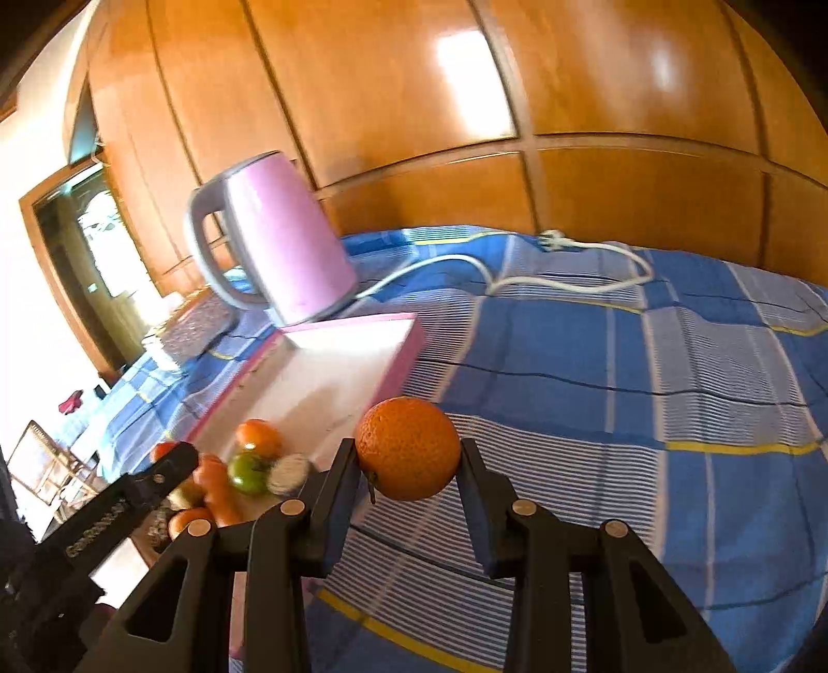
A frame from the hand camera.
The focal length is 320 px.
(1) If the camera moved only as far as the orange at (407, 440) is away, would it still fall short of the pink kettle?
Solution: yes
(2) Flicking between left and right images of a stereo camera here, which would appear to jump more: the orange at (407, 440) or the pink kettle?
Solution: the orange
